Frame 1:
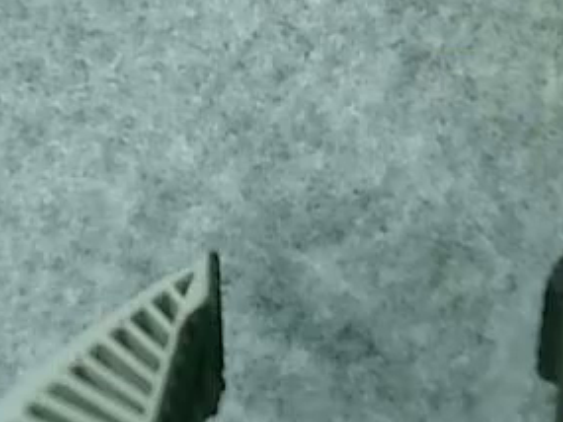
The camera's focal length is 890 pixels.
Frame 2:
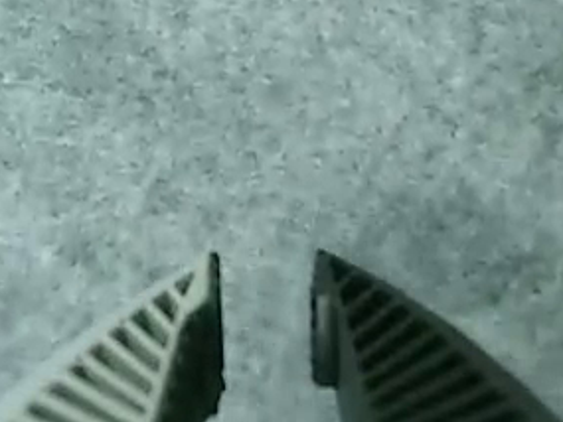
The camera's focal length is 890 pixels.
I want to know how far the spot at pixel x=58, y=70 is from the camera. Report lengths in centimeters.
17.0 centimetres
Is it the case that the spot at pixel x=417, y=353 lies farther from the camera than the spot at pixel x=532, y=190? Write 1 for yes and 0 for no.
0
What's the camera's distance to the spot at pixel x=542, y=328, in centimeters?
16.7 centimetres
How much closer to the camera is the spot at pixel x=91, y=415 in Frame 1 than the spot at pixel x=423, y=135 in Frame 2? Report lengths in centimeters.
7.2 centimetres
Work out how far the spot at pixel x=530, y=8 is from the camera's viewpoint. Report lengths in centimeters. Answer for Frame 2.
17.0 centimetres
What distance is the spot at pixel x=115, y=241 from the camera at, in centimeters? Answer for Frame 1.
15.1 centimetres
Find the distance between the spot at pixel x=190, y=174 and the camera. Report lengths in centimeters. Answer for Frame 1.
15.2 centimetres
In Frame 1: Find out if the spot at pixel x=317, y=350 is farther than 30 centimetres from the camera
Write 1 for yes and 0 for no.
0
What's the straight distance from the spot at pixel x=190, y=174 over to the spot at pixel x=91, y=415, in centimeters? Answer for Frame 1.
6.1 centimetres
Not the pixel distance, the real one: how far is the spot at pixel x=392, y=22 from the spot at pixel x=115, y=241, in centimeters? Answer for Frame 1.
6.1 centimetres
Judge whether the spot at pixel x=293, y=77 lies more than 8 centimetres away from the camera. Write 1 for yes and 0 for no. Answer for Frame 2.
1
